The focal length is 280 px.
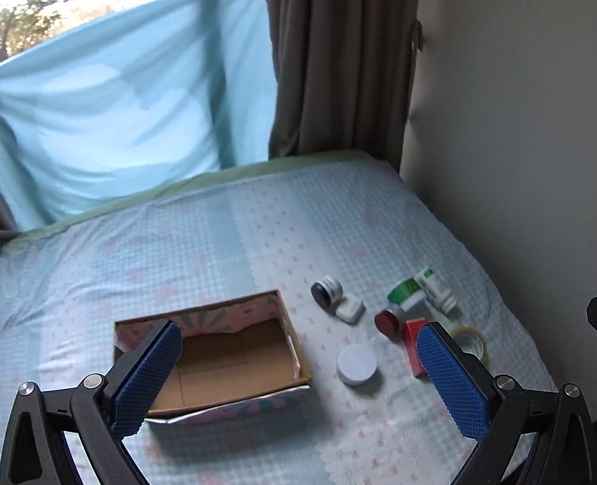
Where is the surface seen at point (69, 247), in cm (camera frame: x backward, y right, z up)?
(-64.1, -70.1, -1.6)

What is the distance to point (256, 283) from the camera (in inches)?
23.19

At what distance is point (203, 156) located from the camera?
105.2cm

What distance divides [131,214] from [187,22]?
25.65 inches

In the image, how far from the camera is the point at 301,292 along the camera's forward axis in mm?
578

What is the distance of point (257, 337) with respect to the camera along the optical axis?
0.507 meters

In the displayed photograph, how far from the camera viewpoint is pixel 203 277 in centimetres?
59.7

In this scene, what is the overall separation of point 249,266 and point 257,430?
352 mm

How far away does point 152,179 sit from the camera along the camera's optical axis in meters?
1.037

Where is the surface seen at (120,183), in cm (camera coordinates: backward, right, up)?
(-98.3, -74.7, 24.8)

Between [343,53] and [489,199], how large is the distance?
2.031 feet

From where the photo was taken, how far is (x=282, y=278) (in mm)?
599

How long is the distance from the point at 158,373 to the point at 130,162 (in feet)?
3.642

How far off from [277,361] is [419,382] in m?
0.267

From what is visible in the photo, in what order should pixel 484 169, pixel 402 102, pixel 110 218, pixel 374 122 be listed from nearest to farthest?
pixel 484 169 → pixel 110 218 → pixel 402 102 → pixel 374 122

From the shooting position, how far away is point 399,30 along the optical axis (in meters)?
0.656

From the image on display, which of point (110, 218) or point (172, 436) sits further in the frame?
point (110, 218)

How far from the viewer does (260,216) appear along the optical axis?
0.722m

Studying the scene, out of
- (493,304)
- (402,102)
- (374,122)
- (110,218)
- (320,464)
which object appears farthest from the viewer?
(374,122)

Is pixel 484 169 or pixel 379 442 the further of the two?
pixel 484 169

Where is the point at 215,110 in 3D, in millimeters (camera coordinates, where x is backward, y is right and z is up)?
(-920, -308, 490)

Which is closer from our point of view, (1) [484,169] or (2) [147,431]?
(2) [147,431]

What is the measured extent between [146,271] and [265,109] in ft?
2.413
